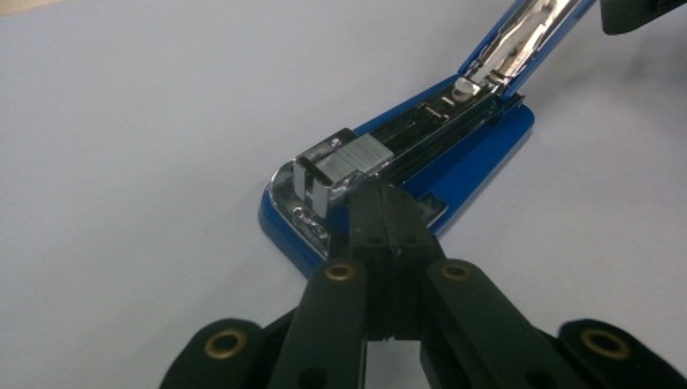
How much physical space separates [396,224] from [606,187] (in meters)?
0.132

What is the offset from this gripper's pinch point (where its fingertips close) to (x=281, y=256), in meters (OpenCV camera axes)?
(-0.032, 0.015, 0.013)

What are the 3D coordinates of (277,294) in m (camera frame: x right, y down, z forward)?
(-0.022, 0.033, 0.118)

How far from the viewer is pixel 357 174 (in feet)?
0.311

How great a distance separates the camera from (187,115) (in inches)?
6.58

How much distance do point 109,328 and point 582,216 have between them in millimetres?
181

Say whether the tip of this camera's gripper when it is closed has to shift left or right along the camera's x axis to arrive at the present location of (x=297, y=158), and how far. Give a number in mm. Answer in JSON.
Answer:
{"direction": "left", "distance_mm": 23}

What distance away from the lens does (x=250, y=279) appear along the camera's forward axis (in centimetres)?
12.1

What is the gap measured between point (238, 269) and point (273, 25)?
0.167 metres

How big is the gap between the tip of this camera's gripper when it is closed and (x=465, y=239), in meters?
0.045

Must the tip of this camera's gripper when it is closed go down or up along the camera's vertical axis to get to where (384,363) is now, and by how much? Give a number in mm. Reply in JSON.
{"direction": "down", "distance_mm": 44}

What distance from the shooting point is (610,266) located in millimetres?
134

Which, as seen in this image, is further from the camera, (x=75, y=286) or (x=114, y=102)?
(x=114, y=102)

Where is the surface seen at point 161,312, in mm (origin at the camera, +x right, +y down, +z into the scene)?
(-59, 38, 112)

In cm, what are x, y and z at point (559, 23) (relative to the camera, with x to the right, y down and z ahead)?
(9.2, -7.3, 14.8)

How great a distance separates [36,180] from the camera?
0.455 ft

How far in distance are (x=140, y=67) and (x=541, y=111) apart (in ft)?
0.711

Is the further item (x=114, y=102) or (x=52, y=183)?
(x=114, y=102)

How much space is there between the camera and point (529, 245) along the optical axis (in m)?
0.137

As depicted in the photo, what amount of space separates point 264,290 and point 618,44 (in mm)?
280

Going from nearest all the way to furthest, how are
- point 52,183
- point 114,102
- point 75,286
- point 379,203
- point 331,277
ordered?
point 331,277 < point 379,203 < point 75,286 < point 52,183 < point 114,102

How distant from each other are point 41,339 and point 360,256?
103 millimetres

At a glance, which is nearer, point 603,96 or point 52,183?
point 52,183

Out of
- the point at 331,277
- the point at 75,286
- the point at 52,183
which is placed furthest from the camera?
the point at 52,183

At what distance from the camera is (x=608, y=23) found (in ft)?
0.616

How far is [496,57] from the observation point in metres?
0.151

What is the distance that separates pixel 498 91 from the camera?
0.490 feet
